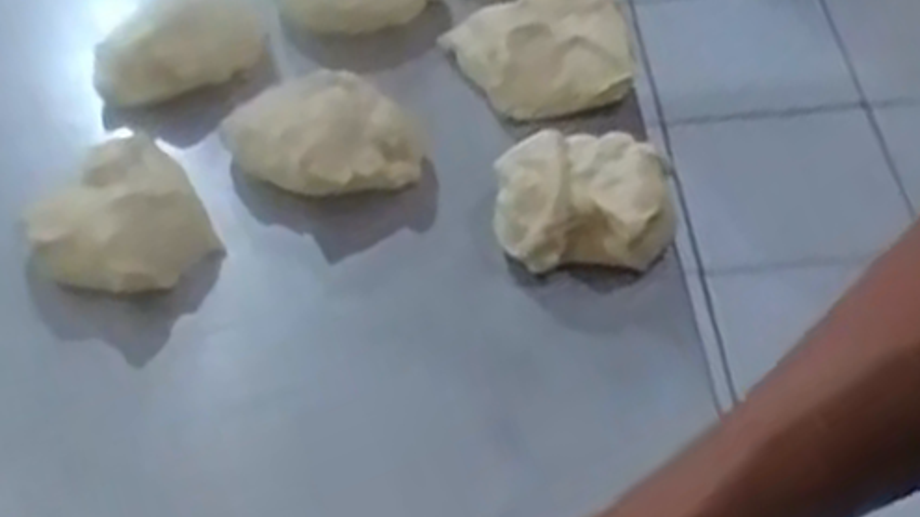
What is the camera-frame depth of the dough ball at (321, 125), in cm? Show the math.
Opposite edges: (223, 142), (416, 124)
True size across the view: about 12.3 cm
Size in the image = sqrt((416 - 223)^2 + (142 - 124)^2) = 194 px
Focal length: about 1440 px
Depth = focal length * true size / size in the image = 1440 * 12.3 / 194 = 91.3 cm
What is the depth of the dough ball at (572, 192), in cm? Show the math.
Opposite edges: (493, 209), (675, 209)
True size across the view: about 10.2 cm
Size in the image = 675 - 493 = 182 px
Depth = focal length * true size / size in the image = 1440 * 10.2 / 182 = 80.7 cm
